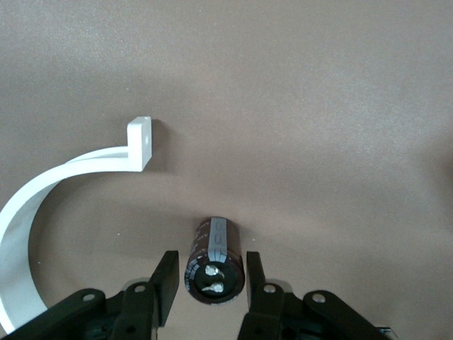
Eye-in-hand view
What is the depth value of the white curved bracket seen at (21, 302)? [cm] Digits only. 16.8
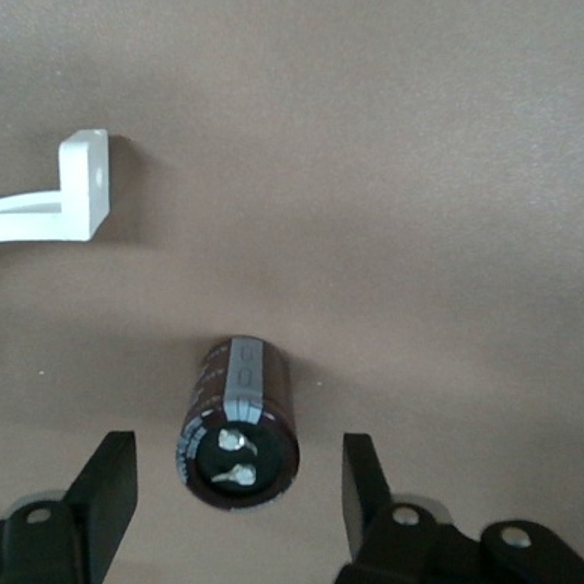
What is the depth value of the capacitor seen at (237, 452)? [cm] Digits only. 13.9
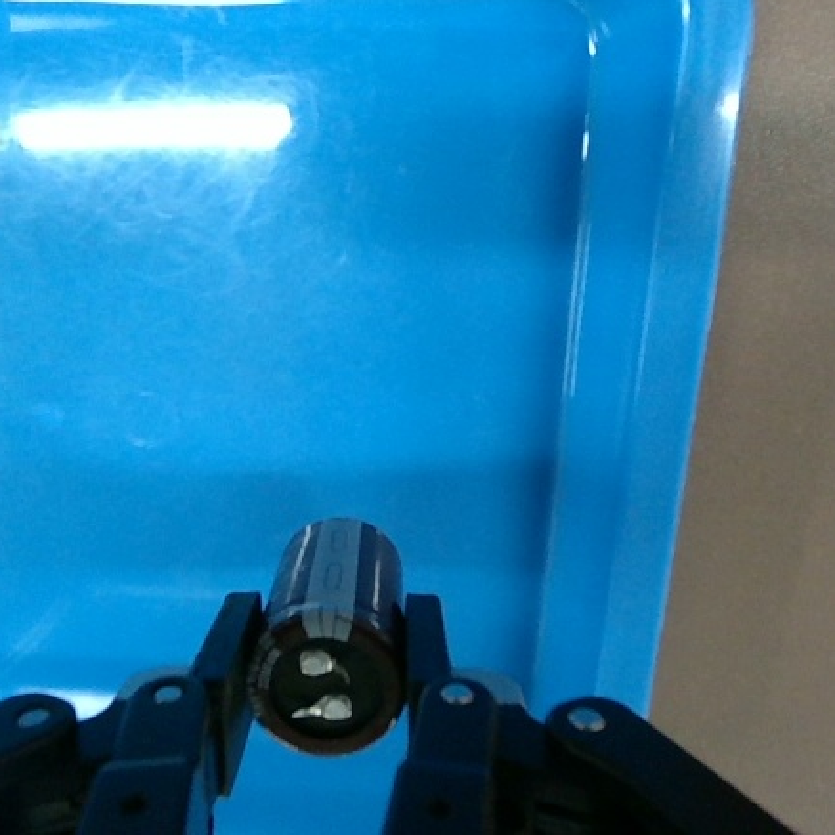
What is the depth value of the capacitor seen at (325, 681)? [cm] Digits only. 13.7
